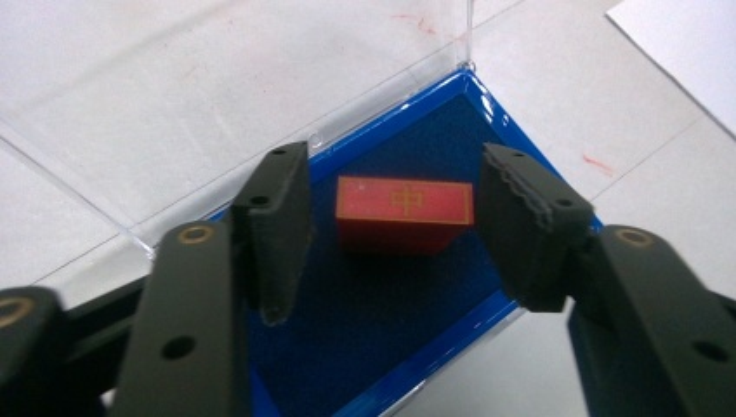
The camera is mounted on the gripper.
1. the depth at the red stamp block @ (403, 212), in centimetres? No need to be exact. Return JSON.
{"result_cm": 9}
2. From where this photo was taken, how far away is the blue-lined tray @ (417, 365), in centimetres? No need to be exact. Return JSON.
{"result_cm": 12}
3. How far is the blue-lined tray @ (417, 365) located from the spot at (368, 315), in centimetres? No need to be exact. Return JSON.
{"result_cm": 2}
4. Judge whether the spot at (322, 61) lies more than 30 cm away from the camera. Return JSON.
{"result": false}
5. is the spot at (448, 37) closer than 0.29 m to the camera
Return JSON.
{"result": true}
